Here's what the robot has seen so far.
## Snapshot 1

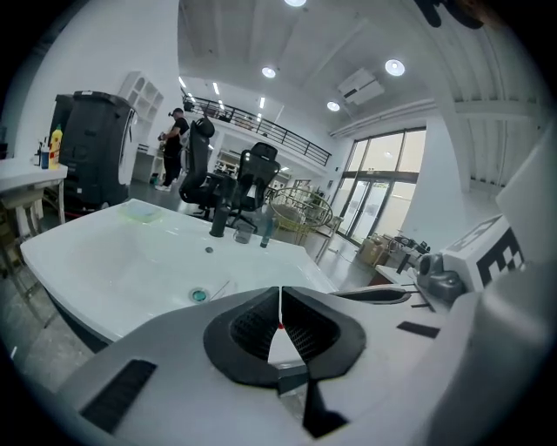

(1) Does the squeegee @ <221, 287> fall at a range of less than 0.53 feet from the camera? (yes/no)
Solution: no
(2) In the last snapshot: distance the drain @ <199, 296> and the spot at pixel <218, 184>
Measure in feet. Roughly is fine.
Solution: 3 feet
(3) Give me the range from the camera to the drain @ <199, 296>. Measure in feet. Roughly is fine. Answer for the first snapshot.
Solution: 1 foot
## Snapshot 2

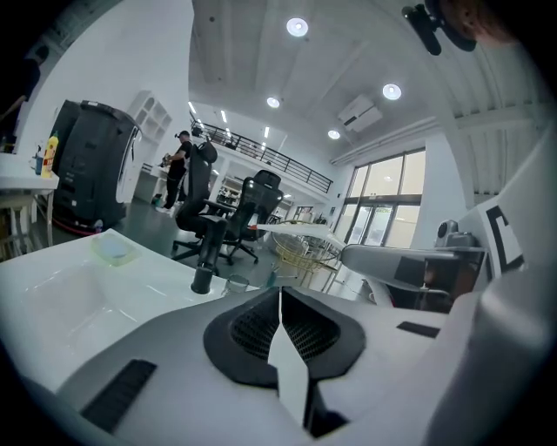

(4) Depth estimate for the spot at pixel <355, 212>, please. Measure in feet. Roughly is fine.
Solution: 15 feet
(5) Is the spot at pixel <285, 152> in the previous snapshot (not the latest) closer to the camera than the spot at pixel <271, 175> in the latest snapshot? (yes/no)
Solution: no
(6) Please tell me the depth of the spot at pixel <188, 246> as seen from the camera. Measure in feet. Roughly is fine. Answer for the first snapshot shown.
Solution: 1 foot
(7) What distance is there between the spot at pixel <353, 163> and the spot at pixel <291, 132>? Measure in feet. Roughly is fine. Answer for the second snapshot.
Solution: 10 feet
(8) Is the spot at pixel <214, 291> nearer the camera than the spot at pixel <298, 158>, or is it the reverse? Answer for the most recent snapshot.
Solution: the spot at pixel <214, 291>
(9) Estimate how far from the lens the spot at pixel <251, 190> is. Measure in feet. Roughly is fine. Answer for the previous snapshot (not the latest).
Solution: 5 feet
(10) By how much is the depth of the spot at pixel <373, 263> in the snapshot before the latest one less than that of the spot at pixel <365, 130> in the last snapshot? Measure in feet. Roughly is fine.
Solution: 5 feet
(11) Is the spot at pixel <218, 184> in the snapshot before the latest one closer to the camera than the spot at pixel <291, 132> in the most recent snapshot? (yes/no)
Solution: yes
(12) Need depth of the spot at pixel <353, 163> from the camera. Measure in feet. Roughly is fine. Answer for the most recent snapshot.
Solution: 17 feet
